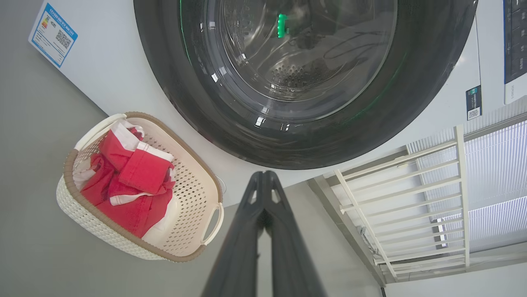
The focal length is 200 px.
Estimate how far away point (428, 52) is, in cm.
28.8
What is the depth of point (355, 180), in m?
1.635
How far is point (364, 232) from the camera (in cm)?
187.2
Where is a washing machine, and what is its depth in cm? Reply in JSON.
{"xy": [295, 86], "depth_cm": 43.8}
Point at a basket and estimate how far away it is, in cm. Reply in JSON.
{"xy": [180, 243], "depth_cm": 48.5}
